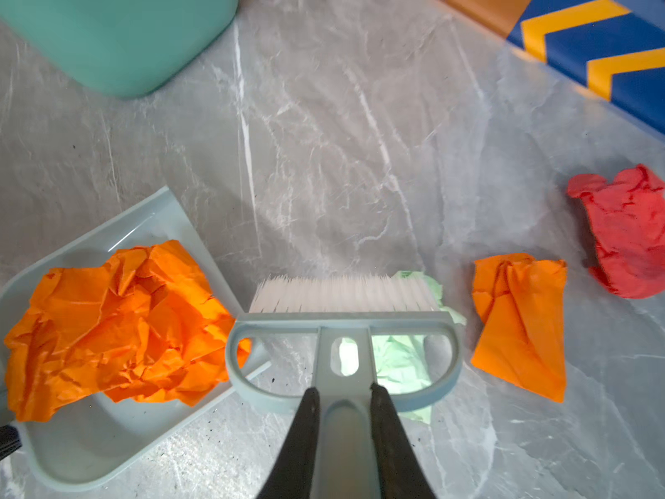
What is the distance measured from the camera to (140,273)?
0.17 m

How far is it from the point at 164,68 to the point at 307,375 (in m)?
0.28

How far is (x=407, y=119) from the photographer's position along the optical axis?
27.3 cm

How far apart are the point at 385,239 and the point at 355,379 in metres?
0.17

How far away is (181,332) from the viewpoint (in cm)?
16.7

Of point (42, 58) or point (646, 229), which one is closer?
point (646, 229)

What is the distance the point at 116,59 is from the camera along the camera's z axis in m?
0.23

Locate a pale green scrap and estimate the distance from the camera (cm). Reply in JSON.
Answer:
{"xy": [397, 359], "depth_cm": 20.8}

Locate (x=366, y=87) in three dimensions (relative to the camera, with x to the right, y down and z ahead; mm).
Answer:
(35, -155, 279)

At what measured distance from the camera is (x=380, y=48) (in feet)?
0.95

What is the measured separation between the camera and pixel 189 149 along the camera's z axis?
0.26 meters

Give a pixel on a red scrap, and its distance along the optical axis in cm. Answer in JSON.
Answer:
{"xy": [634, 233], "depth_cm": 23.6}

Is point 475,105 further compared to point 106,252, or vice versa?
point 475,105

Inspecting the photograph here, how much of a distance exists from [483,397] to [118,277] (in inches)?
10.72

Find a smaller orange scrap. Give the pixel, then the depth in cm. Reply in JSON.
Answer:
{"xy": [521, 319], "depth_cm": 22.1}

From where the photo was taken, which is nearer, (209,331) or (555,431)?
(209,331)

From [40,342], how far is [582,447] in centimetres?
37.2

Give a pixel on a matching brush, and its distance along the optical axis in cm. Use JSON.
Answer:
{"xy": [345, 321], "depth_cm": 11.5}

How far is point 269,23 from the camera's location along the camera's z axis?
0.958 feet

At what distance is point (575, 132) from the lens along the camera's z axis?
275mm

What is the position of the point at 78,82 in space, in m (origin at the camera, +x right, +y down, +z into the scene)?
(-0.241, -0.149, 0.274)
